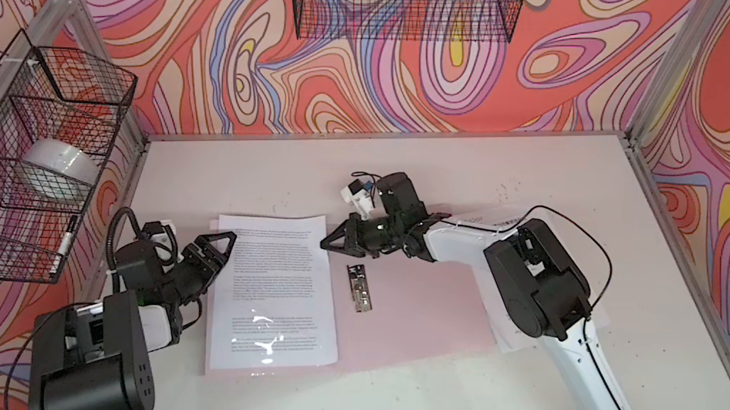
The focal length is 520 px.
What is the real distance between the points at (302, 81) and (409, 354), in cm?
62.7
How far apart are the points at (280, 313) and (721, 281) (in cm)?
83.0
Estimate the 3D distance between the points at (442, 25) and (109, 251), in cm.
75.1
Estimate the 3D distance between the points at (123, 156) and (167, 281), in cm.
53.1
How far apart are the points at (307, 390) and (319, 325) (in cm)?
10.6
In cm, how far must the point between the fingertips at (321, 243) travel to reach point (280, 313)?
16.3
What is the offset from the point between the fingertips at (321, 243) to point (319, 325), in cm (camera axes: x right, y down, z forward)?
0.7, 13.2, -10.6
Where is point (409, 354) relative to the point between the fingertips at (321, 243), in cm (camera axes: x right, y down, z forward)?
16.2, 18.0, -11.3
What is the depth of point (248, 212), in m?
1.08
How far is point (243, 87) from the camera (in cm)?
117.7
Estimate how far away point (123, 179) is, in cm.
120.7
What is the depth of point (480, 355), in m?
0.89
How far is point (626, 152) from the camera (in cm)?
123.7
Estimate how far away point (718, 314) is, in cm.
99.7
